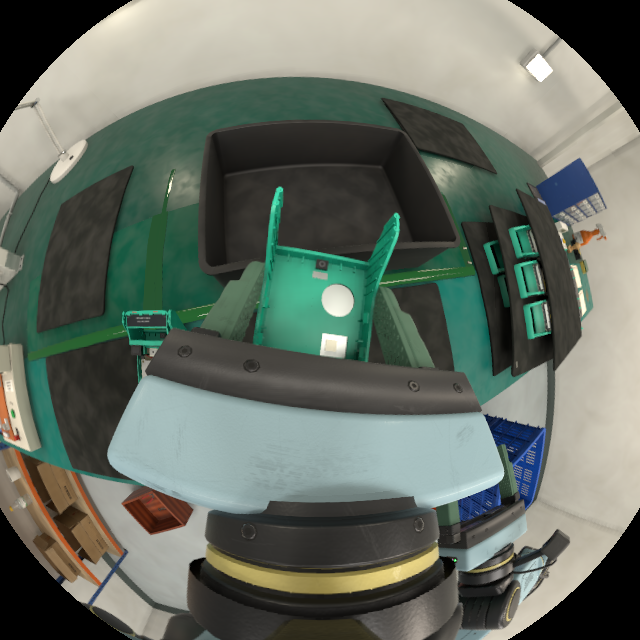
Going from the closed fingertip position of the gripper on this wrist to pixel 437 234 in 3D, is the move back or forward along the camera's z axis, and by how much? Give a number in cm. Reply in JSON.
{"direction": "forward", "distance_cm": 12.1}

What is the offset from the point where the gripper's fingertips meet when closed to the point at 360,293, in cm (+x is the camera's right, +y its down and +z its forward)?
(3.0, 0.3, 1.7)

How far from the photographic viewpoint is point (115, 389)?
23.0 centimetres

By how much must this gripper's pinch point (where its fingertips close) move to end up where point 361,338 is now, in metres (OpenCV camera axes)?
(0.030, 0.036, 0.010)

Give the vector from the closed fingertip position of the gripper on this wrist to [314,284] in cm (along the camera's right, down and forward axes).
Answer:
(-0.5, -0.3, 1.2)

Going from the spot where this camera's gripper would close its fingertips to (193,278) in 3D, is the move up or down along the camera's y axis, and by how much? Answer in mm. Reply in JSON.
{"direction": "up", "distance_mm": 35}

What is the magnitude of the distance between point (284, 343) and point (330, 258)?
0.232ft

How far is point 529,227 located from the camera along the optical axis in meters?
0.304

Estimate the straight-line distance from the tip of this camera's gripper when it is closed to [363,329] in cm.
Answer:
4.4

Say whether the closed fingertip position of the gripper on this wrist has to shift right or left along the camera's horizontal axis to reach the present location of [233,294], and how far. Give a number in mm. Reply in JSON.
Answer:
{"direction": "left", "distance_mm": 43}

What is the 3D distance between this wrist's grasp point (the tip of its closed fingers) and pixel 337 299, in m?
0.022

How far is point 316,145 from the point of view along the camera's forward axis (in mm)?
280

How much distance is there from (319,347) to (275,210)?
0.314ft

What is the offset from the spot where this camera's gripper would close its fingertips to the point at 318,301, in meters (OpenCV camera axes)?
(-0.002, 0.010, 0.011)

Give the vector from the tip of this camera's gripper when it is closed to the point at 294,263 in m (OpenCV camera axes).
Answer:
(-0.019, -0.019, 0.011)

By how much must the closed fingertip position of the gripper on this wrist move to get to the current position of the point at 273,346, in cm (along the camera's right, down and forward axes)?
(-3.3, 4.1, 0.2)

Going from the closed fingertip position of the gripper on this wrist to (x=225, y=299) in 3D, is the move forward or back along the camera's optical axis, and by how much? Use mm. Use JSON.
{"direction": "back", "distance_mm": 51}

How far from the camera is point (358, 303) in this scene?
6.55 inches

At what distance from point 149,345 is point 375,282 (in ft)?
0.863

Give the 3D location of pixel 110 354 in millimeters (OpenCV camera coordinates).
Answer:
(-324, 53, 235)
